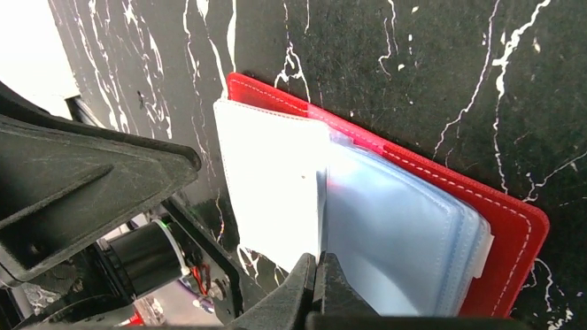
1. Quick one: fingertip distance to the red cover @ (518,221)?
From the fingertips, the distance to the red cover @ (518,221) comes to 73 millimetres.
